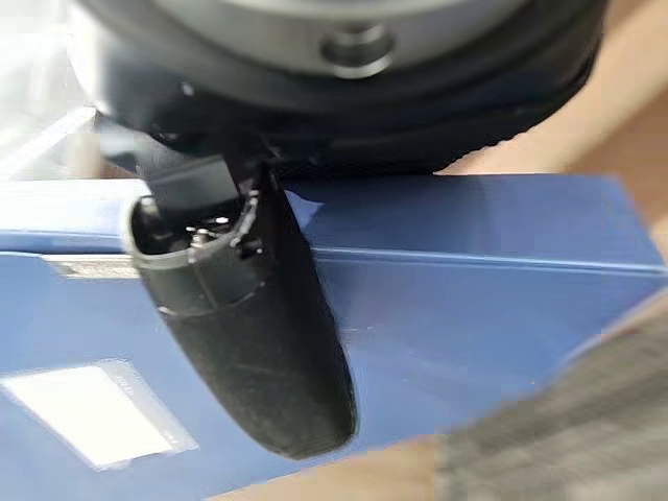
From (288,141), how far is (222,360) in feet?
0.153

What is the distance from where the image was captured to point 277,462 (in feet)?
0.523

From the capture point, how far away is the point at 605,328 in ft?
0.297

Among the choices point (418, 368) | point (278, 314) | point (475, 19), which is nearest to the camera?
point (475, 19)

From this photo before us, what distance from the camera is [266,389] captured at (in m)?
0.073

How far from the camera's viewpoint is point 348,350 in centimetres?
10.4

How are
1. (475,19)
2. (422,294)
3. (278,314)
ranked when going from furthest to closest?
1. (422,294)
2. (278,314)
3. (475,19)

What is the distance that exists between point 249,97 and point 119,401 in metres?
0.131

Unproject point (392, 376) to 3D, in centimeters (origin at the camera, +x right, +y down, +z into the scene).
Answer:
(2.2, 4.3, 11.8)

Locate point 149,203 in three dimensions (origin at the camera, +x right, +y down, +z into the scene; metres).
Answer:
(-0.035, -0.011, 0.061)

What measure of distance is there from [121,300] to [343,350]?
6.5cm

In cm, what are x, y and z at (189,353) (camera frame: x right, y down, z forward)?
(-3.1, 2.0, 6.8)

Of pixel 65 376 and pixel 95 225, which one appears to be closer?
pixel 95 225

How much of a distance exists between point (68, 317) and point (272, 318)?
77mm

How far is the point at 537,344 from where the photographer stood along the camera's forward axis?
0.341 feet

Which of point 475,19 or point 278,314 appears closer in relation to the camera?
point 475,19

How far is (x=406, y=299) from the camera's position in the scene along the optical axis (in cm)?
8.8

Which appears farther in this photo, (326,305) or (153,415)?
(153,415)

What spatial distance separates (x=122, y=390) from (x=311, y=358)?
9.0cm

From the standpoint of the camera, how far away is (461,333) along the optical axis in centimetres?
10.1

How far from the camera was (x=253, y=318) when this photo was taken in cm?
6.3

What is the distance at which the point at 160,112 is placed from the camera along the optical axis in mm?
51
